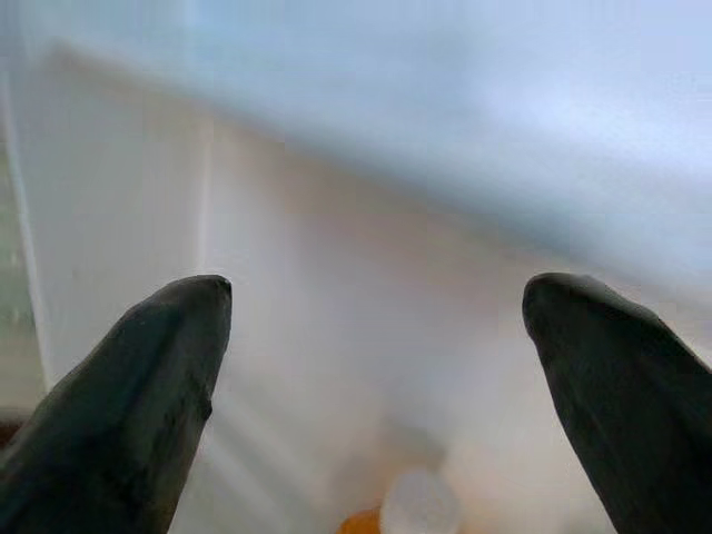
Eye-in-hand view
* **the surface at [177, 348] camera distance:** 69 millimeters.
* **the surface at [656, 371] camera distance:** 64 millimeters.
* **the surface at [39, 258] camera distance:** 207 millimeters.
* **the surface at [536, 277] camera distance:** 97 millimeters.
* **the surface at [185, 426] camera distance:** 73 millimeters.
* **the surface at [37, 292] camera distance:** 213 millimeters.
